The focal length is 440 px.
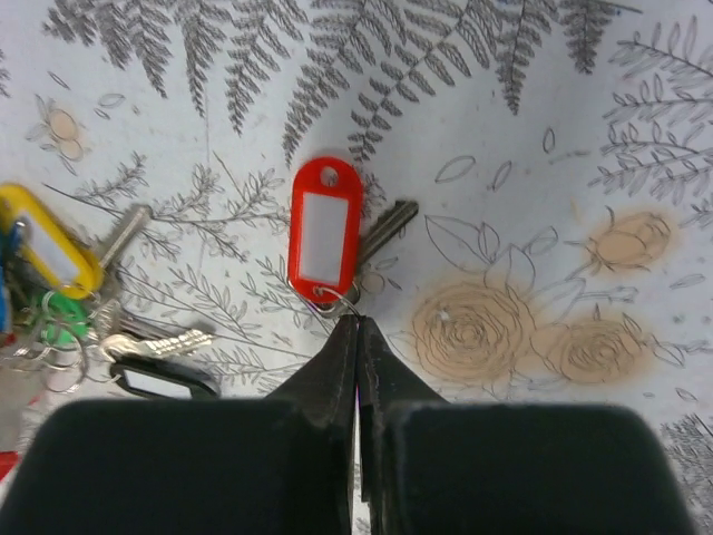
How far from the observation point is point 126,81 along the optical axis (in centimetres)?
13.2

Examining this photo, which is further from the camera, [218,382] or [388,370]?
[218,382]

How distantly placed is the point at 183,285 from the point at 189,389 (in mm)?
46

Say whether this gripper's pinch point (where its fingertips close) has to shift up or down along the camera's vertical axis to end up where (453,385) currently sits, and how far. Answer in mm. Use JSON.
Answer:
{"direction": "down", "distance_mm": 23}

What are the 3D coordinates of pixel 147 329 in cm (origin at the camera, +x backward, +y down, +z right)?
(-17.4, 2.3, -8.5)

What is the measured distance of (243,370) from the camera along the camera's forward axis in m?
0.176

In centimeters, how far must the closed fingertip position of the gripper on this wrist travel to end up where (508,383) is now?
5.8

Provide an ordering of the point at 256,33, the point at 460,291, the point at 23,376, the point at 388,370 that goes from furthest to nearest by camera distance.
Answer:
the point at 23,376 > the point at 460,291 > the point at 256,33 > the point at 388,370

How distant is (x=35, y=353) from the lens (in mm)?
176

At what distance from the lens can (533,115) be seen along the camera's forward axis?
0.382 feet

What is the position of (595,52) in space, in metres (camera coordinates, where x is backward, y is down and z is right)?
(-0.108, -0.055, 0.059)

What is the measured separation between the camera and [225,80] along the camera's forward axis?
0.416 ft

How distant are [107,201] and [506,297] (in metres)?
0.141

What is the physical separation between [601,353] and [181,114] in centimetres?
15.5

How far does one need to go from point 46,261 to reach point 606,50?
196 mm

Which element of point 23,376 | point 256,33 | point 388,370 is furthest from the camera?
point 23,376

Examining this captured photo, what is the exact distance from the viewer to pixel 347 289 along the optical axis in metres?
0.146

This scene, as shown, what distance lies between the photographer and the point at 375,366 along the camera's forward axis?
0.099m

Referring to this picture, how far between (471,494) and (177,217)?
143mm

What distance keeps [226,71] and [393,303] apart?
0.088 metres

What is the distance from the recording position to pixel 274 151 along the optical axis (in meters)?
0.134

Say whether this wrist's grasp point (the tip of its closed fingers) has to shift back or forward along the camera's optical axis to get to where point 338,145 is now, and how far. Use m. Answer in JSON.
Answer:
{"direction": "back", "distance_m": 0.020}

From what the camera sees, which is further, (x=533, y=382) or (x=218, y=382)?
(x=218, y=382)

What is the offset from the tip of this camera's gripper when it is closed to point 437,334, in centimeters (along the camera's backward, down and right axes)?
(-0.2, 0.3, 2.7)

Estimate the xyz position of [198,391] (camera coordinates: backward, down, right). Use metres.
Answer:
(-0.179, 0.049, -0.066)

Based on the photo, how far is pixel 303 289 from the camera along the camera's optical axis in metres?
0.148

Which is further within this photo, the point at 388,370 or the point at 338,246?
the point at 338,246
